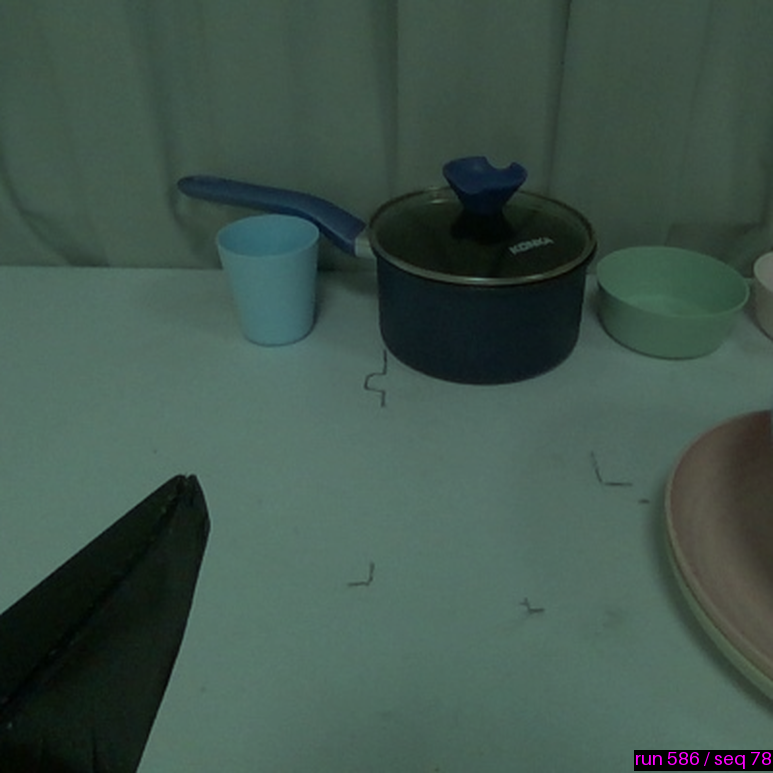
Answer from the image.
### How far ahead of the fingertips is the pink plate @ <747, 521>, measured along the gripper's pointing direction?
In the gripper's forward direction, the gap from the tips to the pink plate @ <747, 521> measures 24.0 centimetres.

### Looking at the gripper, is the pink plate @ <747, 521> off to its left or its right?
The pink plate @ <747, 521> lies to the gripper's right.

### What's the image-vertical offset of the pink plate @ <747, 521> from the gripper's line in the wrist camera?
In the end effector frame, the vertical misalignment between the approach axis and the pink plate @ <747, 521> is 24.4 centimetres down.

